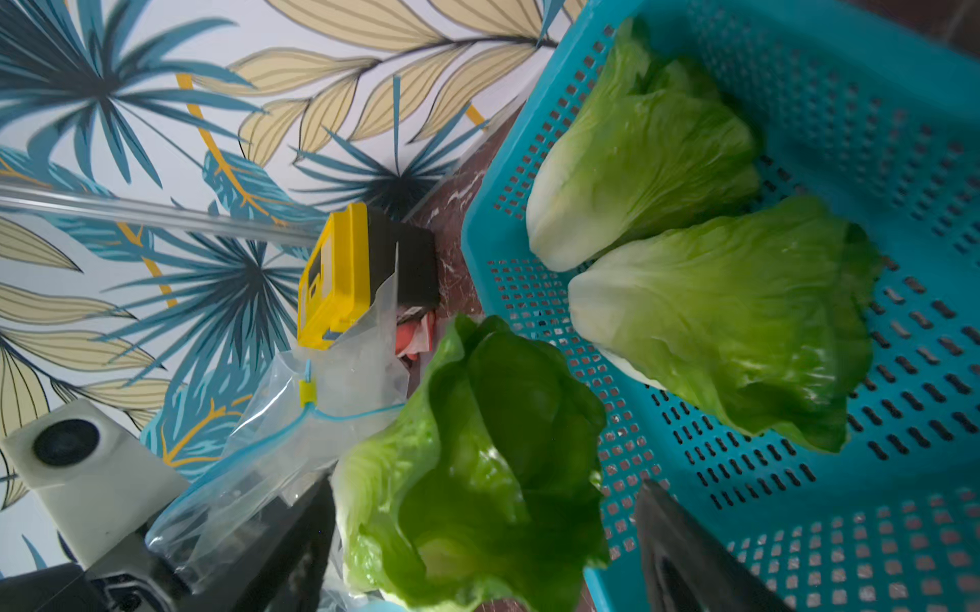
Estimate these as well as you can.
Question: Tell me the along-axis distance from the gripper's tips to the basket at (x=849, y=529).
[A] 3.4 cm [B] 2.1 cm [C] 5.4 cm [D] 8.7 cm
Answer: [C] 5.4 cm

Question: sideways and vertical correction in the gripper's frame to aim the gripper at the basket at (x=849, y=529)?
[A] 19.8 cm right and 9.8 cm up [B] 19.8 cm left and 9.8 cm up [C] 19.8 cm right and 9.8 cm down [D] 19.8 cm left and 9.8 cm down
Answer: [C] 19.8 cm right and 9.8 cm down

